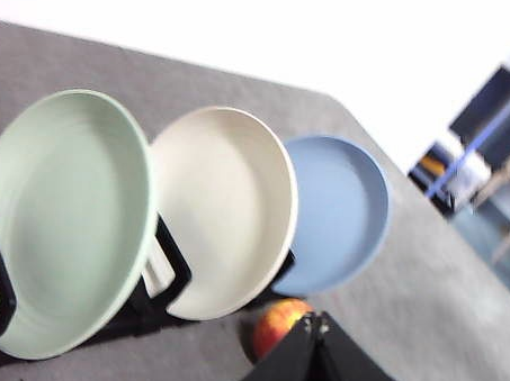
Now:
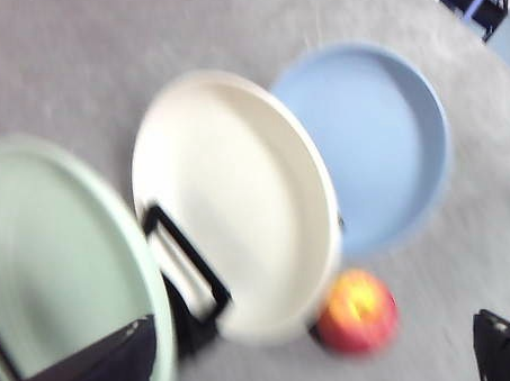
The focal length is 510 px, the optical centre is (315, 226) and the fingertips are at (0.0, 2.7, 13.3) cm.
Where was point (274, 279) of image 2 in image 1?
[228, 272]
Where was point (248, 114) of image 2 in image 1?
[241, 139]
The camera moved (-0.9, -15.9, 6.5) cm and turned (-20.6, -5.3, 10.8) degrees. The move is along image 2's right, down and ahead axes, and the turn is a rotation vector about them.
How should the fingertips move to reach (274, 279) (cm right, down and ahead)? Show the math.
In image 1: (228, 272)
Lens distortion: small
Corrected for the turn = (228, 272) rotated by (20.6, 5.3, -10.8) degrees = (267, 98)
Shift in y = 98 - 279 = -181 px
Pixels from centre = 98 - 226 = -128 px
Depth = (focal length * move down - pixels from centre * move ahead) / shift = (510 * (-15.9) - (-128) * 6.5) / (-181) = (-8109 - (-832)) / (-181) = -7277 / (-181) = 40.2 cm
Right of the camera = (x - centre x) * depth / focal length = (274 - 315) * 40.2 / 510 = -3.2 cm
Down from the camera = (y - centre y) * depth / focal length = (279 - 226) * 40.2 / 510 = 4.2 cm
From the fingertips = (right, down, depth) - fingertips = (-3.2, 4.2, 40.2) - (0.0, 2.7, 13.3) = (-3.2, 1.5, 26.9) cm
Is that point where the fingertips would close? no
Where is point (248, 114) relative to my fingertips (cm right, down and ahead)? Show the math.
In image 1: (241, 139)
Lens distortion: small
Corrected for the turn = (241, 139) rotated by (20.6, 5.3, -10.8) degrees = (247, -54)
Shift in y = -54 - 114 = -168 px
Pixels from centre = -54 - 226 = -280 px
Depth = (focal length * move down - pixels from centre * move ahead) / shift = (510 * (-15.9) - (-280) * 6.5) / (-168) = (-8109 - (-1820)) / (-168) = -6289 / (-168) = 37.4 cm
Right of the camera = (x - centre x) * depth / focal length = (248 - 315) * 37.4 / 510 = -4.9 cm
Down from the camera = (y - centre y) * depth / focal length = (114 - 226) * 37.4 / 510 = -8.2 cm
From the fingertips = (right, down, depth) - fingertips = (-4.9, -8.2, 37.4) - (0.0, 2.7, 13.3) = (-4.9, -10.9, 24.1) cm
Is that point where the fingertips would close? no
